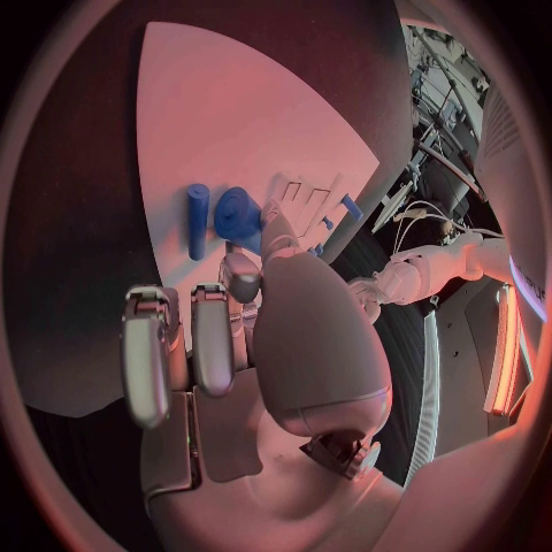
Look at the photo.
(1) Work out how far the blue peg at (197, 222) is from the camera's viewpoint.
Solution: 3.6 inches.
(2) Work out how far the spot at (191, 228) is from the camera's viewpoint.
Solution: 3.7 inches.
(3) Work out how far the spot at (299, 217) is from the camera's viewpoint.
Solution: 6.9 inches.
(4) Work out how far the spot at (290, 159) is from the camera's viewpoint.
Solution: 4.8 inches.
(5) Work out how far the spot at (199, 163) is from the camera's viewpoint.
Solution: 3.1 inches.
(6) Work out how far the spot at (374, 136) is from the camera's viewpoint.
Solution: 6.9 inches.
